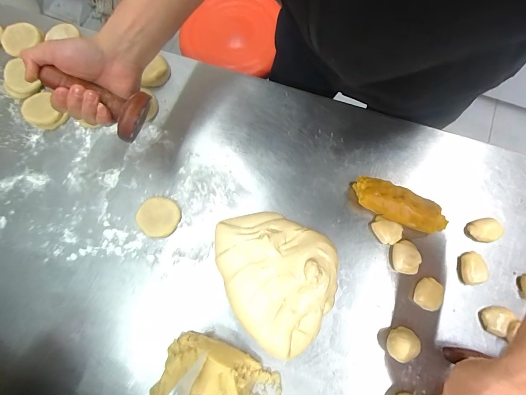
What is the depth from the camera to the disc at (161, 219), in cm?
46.9
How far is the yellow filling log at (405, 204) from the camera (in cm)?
46.3
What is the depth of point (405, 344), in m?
0.397
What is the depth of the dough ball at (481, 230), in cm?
46.3
